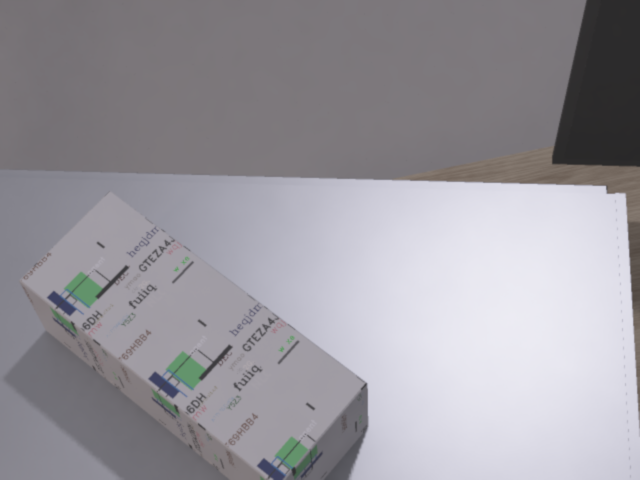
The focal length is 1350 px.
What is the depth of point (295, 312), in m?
0.863
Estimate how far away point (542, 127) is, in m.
2.355
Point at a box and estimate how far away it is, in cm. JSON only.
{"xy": [196, 349], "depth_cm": 77.4}
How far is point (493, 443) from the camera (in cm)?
81.7
